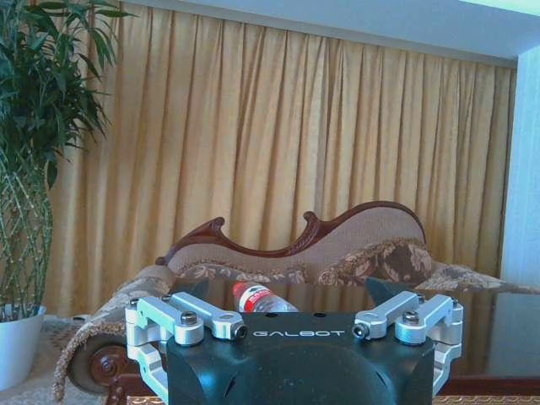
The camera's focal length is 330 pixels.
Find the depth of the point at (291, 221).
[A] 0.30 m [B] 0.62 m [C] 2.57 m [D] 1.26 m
[C]
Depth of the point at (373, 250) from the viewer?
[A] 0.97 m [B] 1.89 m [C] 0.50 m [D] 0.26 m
[B]
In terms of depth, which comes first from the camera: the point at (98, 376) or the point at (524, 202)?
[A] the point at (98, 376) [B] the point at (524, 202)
[A]
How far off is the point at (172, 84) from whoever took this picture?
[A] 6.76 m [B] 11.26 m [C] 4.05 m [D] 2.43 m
[D]
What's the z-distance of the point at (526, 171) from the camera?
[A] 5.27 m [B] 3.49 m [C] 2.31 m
[C]
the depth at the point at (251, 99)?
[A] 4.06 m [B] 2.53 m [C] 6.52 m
[B]
